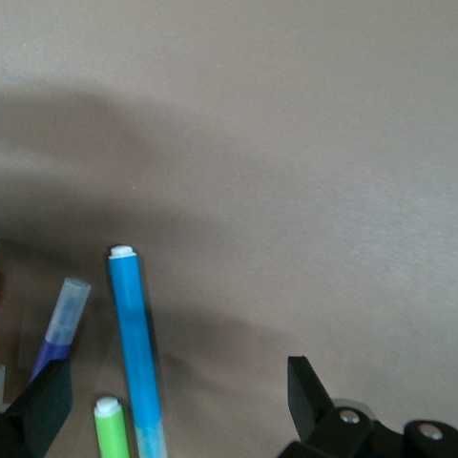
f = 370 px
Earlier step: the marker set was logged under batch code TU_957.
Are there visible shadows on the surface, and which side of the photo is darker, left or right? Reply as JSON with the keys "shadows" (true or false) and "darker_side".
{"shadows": true, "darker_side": "left"}
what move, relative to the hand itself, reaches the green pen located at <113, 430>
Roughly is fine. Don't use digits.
left four centimetres, down five centimetres, forward three centimetres
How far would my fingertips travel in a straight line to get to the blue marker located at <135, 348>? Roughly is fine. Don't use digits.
four centimetres
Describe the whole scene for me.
Several brightly coloured, marker-like pens lie on a plain greyish surface toward the lower left, including a blue one, a green one and a purple one. Black gripper fingers come in from the bottom of the view, and soft shadows fall across the left side. The rest of the surface is mostly empty.
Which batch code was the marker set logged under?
The marker set was logged under batch code TU_957.
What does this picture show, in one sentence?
It shows a few coloured markers on a plain greyish surface, with the black fingers of a gripper at the bottom of the view.
